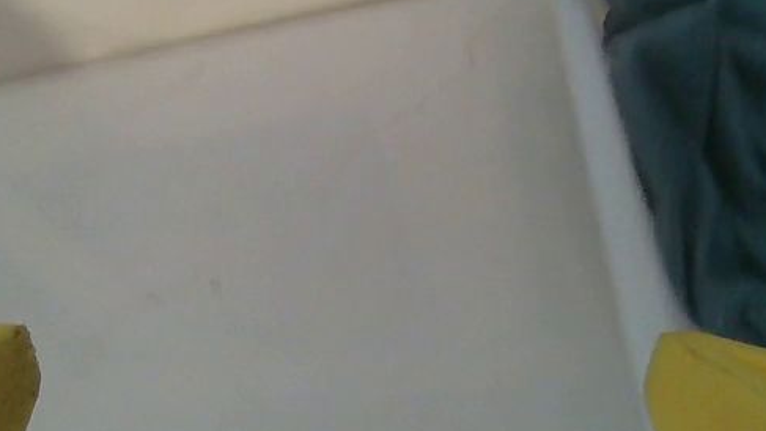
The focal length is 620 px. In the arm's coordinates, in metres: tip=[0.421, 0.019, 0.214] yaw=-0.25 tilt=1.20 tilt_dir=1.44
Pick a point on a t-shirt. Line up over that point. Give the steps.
T-shirt: pixel (713, 104)
Spot straight below the gripper: below the picture
Gap right in the picture: about 0.125 m
Gap up in the picture: about 0.144 m
Picture right, in the arm's axes = (cos(yaw), sin(yaw)) = (cos(-0.25), sin(-0.25)) = (0.969, -0.247)
Picture up, in the arm's axes = (-sin(yaw), cos(yaw)) = (0.247, 0.969)
Move = gap right * picture right + gap up * picture up = 0.125 * (0.969, -0.247) + 0.144 * (0.247, 0.969) = (0.157, 0.109) m
Goal = tip + move = (0.421, 0.019) + (0.157, 0.109) = (0.578, 0.128) m
Length of the move = sqrt(0.157^2 + 0.109^2) = 0.191 m
Lined up before moving (within 0.02 m)? 0.191 >= 0.02, so no
